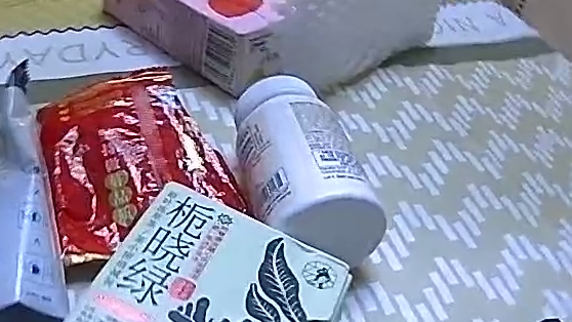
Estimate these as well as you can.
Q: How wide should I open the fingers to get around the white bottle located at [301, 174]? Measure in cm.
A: Best guess: 4.3 cm.
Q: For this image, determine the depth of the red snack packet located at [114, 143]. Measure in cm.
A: Roughly 26.8 cm from the viewpoint.
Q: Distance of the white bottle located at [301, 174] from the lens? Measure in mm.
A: Somewhere near 226 mm.
